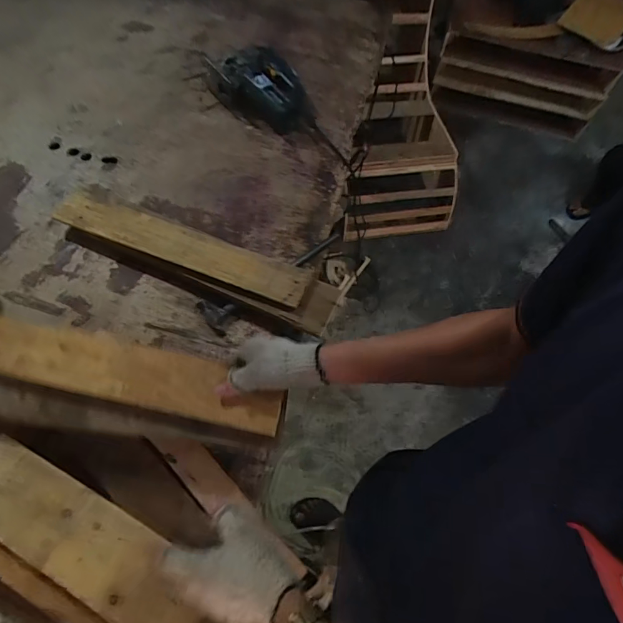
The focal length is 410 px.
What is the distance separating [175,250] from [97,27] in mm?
747

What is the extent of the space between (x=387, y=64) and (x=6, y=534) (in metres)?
1.678

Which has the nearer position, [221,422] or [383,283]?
[221,422]

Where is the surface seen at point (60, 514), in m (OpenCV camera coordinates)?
(-0.324, 0.262, 0.526)

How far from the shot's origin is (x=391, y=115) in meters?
1.596

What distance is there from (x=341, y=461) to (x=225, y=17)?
1322mm

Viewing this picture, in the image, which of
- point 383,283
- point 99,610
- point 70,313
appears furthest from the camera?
point 383,283

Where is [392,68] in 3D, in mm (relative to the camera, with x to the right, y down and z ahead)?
(303, -906, 1522)

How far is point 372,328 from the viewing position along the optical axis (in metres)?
1.531

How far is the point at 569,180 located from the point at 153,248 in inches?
66.63

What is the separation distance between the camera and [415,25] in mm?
1450

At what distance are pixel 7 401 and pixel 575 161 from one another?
205.9 cm

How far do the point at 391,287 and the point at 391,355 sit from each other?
1.076 metres

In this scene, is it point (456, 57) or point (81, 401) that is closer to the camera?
point (81, 401)

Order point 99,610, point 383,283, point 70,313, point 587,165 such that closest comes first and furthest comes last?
point 99,610 < point 70,313 < point 383,283 < point 587,165

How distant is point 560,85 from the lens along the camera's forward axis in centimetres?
155.9

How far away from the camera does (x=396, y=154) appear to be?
57.24 inches

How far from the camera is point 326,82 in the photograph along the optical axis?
0.994 m

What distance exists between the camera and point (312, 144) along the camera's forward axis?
0.904 meters

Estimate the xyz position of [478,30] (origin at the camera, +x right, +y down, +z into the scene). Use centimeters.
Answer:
(61.6, -103.8, 150.8)

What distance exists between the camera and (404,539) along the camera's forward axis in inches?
15.61

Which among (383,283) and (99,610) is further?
(383,283)

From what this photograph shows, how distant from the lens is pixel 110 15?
105.6 cm
